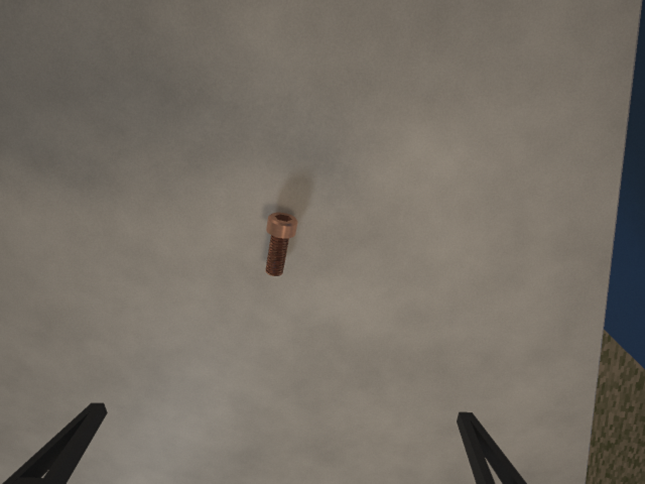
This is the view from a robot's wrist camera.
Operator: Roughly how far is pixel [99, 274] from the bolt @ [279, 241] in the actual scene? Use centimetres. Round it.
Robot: 11 cm.
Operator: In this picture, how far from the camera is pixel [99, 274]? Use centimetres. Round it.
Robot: 22 cm.
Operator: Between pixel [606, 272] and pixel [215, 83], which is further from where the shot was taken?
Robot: Pixel [606, 272].
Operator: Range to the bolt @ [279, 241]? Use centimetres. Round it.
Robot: 19 cm.
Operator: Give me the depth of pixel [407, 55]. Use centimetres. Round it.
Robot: 16 cm.
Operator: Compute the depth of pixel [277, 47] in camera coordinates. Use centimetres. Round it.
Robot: 16 cm.
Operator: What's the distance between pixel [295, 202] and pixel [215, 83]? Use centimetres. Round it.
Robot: 7 cm.
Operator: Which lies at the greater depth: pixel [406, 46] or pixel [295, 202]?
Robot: Pixel [295, 202].
